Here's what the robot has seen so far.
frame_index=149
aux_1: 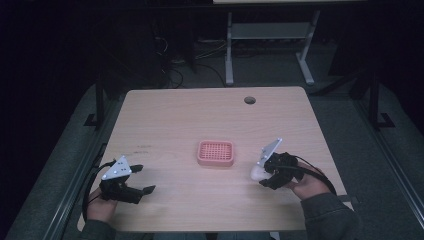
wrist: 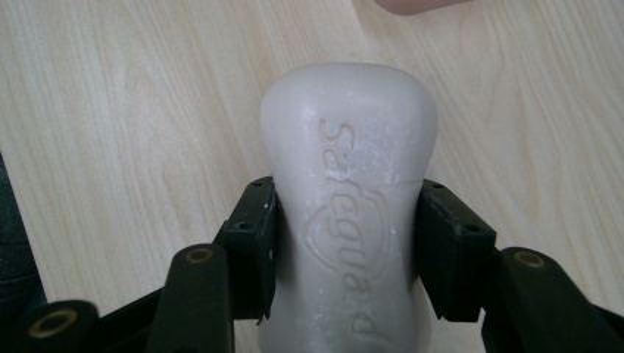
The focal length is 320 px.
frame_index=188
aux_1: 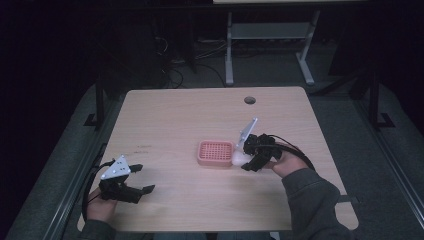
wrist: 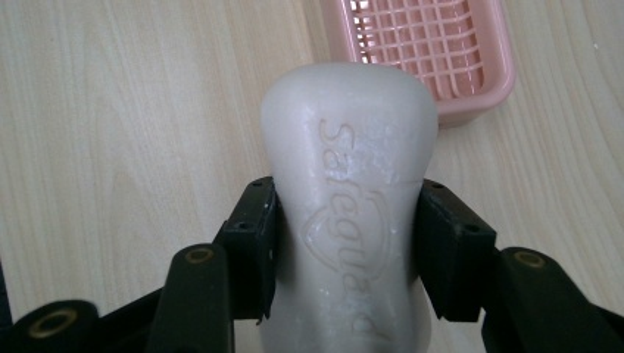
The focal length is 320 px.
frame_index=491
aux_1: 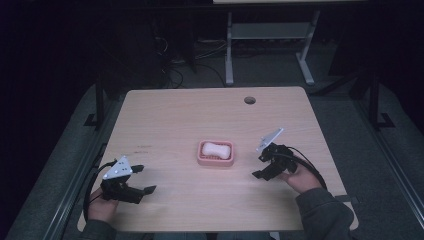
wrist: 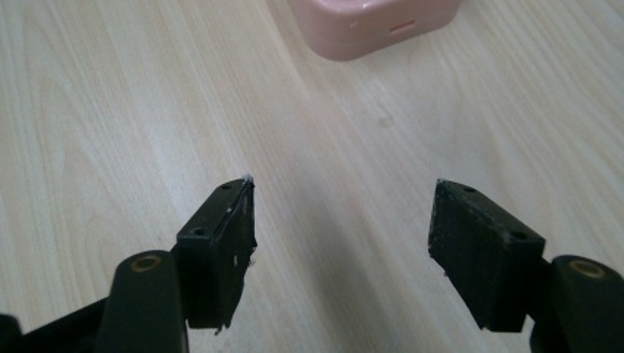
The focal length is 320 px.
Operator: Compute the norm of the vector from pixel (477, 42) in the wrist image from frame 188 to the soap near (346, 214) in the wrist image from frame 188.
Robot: roughly 156 mm
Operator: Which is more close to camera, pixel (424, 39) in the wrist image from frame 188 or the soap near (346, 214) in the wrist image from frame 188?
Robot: The soap near (346, 214) in the wrist image from frame 188 is closer to the camera.
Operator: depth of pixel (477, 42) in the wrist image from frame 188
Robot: 173 mm from the camera.
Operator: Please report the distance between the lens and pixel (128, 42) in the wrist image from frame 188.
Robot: The camera is 184 mm from pixel (128, 42) in the wrist image from frame 188.
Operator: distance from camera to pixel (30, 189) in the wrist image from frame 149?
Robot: 151 mm or so.
